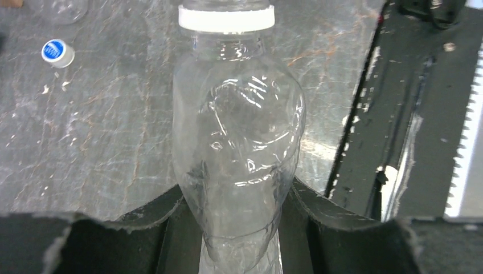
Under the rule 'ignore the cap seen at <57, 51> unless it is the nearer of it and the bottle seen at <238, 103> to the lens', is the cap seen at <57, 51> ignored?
yes

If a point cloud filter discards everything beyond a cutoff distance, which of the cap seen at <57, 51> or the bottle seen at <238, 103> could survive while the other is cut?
the bottle

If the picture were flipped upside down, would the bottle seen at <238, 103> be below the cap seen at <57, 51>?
no

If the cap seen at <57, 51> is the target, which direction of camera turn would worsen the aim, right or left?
right

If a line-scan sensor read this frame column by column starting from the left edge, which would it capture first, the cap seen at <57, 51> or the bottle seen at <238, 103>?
the cap

